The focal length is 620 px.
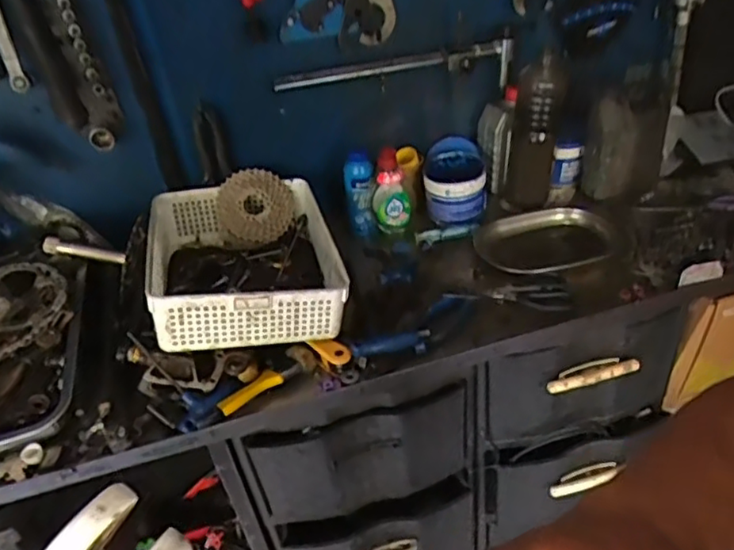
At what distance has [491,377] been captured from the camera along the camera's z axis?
866 millimetres

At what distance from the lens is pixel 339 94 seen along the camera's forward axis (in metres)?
0.978

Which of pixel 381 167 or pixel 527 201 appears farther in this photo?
pixel 527 201

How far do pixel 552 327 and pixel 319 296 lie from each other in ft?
1.001

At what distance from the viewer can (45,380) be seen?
0.726 metres

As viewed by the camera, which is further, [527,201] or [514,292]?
[527,201]

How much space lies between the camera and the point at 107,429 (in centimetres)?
72.1

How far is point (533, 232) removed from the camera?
1013 millimetres

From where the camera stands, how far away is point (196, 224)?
1.002 metres

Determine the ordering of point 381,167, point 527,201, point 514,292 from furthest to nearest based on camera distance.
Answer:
point 527,201 → point 381,167 → point 514,292

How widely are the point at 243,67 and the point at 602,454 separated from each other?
79.9 centimetres

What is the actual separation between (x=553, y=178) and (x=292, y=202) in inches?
17.74

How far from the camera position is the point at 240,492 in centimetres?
85.3

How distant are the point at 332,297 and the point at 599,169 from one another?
21.93 inches

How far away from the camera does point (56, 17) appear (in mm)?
792

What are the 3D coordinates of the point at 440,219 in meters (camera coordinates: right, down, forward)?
(0.121, -0.093, 1.030)

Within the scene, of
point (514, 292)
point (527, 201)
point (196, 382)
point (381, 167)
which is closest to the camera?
point (196, 382)

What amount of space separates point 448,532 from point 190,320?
53.9 cm

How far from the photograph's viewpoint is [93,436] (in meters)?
0.748

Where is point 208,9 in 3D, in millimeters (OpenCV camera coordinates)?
(-216, -360, 845)

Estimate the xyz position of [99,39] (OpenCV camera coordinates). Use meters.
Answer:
(-0.361, -0.318, 0.839)

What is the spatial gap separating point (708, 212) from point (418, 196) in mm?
457

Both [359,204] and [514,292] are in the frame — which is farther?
[359,204]
